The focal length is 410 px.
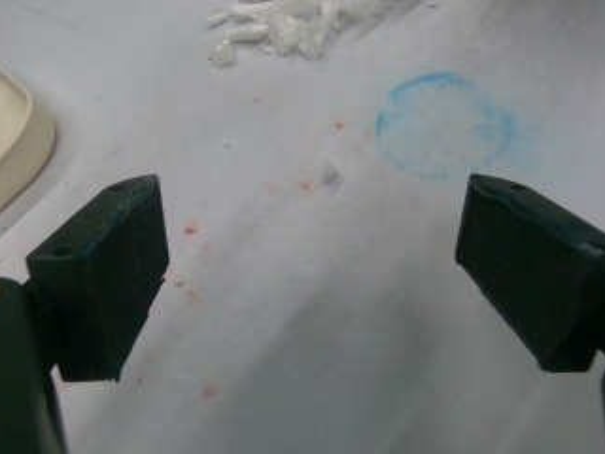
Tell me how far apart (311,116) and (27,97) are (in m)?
0.136

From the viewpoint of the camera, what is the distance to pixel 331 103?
165 mm

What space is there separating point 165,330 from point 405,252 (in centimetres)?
8.1

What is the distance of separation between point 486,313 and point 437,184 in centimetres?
4.4

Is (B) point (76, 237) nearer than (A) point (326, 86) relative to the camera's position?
Yes

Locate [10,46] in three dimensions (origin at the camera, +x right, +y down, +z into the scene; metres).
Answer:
(-0.191, -0.118, 0.260)

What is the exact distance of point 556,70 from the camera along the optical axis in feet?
0.481

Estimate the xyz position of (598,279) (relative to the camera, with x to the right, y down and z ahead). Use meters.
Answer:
(0.050, 0.009, 0.070)

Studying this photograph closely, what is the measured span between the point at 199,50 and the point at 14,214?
0.116m

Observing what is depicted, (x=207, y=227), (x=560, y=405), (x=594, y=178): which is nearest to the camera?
(x=560, y=405)

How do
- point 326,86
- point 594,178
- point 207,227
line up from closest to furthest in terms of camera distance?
1. point 594,178
2. point 207,227
3. point 326,86

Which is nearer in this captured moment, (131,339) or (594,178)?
(131,339)

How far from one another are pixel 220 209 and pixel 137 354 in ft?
0.187

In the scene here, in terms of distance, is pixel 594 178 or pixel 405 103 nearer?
pixel 594 178

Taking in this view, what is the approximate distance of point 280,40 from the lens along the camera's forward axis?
19.1 centimetres

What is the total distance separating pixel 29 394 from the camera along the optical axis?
0.049 metres

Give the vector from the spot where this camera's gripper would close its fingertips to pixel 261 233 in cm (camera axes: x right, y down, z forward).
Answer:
(-1.6, 0.7, 3.4)

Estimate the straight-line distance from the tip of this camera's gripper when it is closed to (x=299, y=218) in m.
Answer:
0.034

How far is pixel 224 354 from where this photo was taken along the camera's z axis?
4.88 inches

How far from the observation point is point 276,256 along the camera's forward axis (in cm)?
13.7

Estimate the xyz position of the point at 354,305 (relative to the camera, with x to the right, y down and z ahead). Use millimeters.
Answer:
(15, 23, 122)

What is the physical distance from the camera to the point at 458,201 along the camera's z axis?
131 millimetres

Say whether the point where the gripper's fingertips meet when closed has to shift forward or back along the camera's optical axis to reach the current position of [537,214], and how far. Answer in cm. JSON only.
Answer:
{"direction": "back", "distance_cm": 2.8}

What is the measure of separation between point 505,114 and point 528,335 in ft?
0.291

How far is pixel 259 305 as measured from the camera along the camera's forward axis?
12.9 cm

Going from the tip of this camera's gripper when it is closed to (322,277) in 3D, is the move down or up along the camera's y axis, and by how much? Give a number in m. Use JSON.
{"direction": "down", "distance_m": 0.020}

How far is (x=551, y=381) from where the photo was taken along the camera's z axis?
102 millimetres
